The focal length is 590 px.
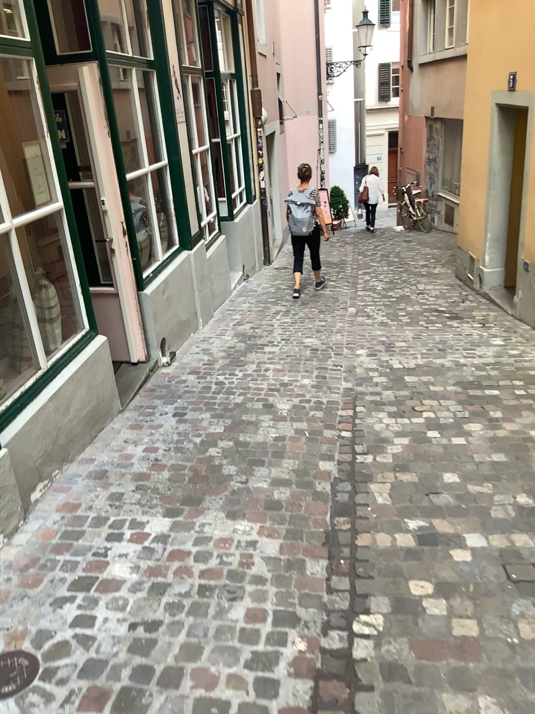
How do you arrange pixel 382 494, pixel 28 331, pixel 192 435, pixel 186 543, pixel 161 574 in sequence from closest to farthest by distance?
pixel 161 574, pixel 186 543, pixel 382 494, pixel 28 331, pixel 192 435

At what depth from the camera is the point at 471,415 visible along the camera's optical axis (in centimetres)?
357

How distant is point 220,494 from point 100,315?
7.00 feet

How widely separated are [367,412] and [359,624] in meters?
1.80

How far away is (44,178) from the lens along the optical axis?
9.98 ft

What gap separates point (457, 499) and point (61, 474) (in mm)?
1895

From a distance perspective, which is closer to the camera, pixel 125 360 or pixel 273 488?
pixel 273 488

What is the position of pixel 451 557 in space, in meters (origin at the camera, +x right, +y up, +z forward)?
(0.71, -0.80, 2.28)

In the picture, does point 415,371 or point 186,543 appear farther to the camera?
point 415,371

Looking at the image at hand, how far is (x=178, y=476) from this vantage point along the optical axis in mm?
2938

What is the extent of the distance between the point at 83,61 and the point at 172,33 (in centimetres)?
162

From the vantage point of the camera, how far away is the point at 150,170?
4.72 meters

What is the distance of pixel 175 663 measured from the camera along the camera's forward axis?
5.94ft

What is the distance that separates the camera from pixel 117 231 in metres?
4.18

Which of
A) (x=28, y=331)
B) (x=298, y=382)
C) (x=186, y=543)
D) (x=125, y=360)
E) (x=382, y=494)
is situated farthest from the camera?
(x=125, y=360)

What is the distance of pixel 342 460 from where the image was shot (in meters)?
3.09

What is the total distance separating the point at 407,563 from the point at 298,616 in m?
0.51

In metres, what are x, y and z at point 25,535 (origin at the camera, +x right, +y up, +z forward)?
(-0.99, -0.77, 2.44)

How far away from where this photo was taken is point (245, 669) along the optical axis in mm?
1799

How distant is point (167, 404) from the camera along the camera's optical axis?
151 inches

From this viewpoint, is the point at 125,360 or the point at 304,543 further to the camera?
the point at 125,360

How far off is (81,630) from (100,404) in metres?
1.70

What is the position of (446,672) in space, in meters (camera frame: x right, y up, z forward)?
(0.54, -0.97, 1.78)
